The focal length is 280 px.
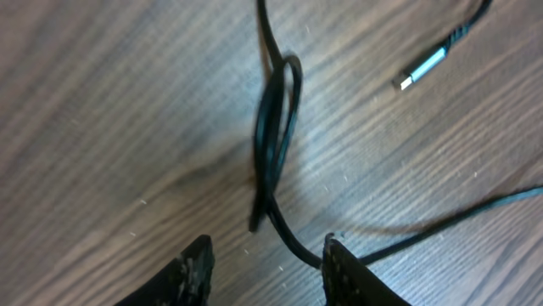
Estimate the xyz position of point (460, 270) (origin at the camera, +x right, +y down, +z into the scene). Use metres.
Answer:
(0.115, 0.071, 0.166)

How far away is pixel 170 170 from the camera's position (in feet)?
0.515

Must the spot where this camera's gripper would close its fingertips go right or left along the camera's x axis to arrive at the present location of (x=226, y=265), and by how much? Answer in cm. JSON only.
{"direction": "left", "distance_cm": 2.6}

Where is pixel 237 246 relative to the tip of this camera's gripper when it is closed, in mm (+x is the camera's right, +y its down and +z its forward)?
(-20, 20, 65)

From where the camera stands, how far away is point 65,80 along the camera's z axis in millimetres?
153

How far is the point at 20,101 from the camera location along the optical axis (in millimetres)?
152

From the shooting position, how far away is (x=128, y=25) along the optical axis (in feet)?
0.503

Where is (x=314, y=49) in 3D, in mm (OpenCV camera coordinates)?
(24, -59, 158)

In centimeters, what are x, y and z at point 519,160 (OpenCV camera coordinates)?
(15.0, 0.4, 16.5)

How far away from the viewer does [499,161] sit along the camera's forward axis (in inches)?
6.50

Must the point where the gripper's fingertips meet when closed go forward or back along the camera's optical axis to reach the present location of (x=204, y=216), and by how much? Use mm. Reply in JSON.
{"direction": "forward", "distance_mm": 63}

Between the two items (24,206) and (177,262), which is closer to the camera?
(177,262)

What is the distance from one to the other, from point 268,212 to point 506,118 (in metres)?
0.154

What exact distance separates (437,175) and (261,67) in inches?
4.79

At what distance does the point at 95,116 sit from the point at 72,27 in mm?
50

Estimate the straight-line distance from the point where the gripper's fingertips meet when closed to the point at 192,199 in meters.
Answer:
0.078

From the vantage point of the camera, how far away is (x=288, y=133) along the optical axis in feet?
0.520

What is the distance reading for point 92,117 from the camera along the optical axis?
0.154m

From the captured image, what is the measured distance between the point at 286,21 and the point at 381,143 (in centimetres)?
8.9

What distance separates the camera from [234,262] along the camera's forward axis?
0.526 ft

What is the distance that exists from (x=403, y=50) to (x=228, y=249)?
154 millimetres

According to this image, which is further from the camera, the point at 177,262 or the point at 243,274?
the point at 243,274

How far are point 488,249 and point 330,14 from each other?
17.0 centimetres

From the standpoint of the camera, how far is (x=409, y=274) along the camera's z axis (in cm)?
16.5
